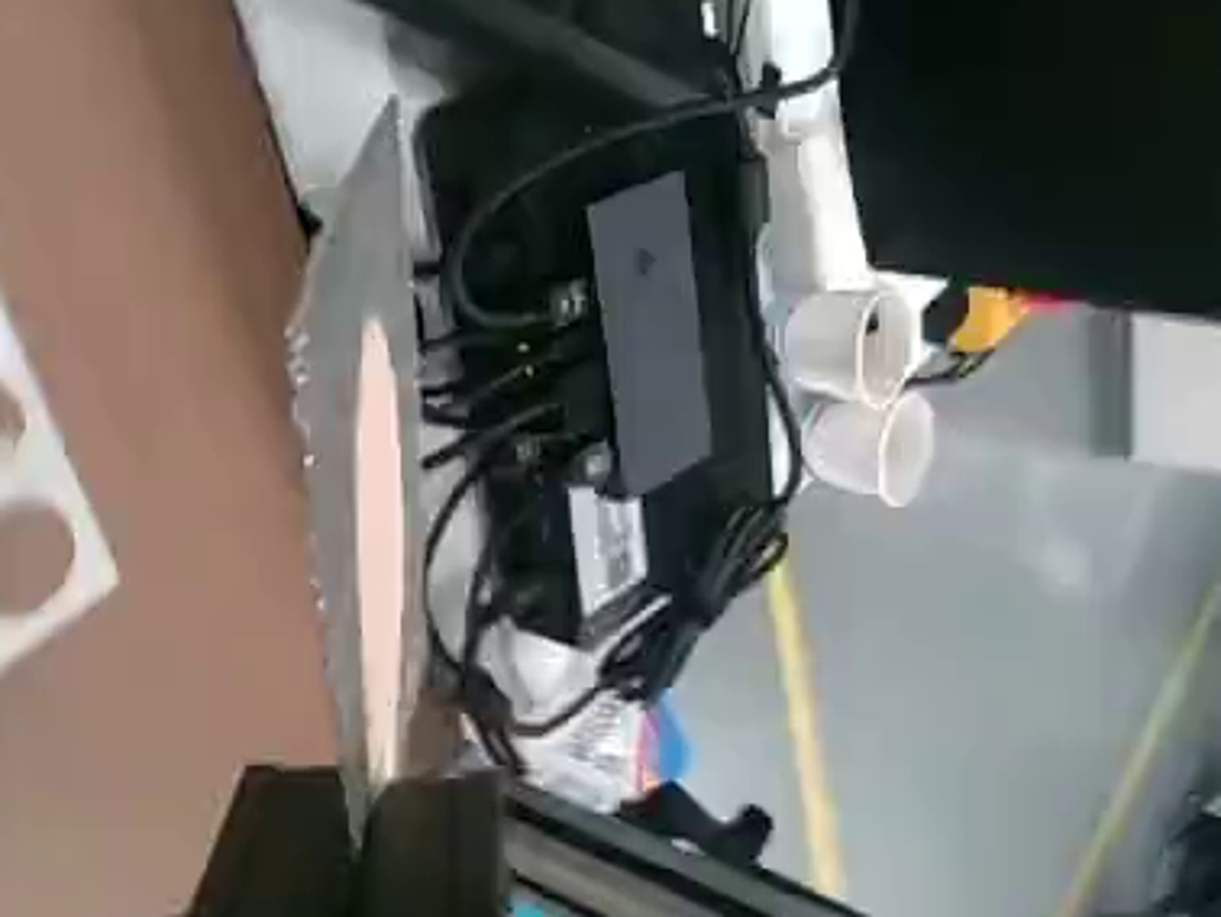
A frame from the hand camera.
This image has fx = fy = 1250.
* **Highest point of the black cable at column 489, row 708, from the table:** 3cm
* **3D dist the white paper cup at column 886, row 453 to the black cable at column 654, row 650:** 21cm
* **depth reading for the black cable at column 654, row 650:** 65cm
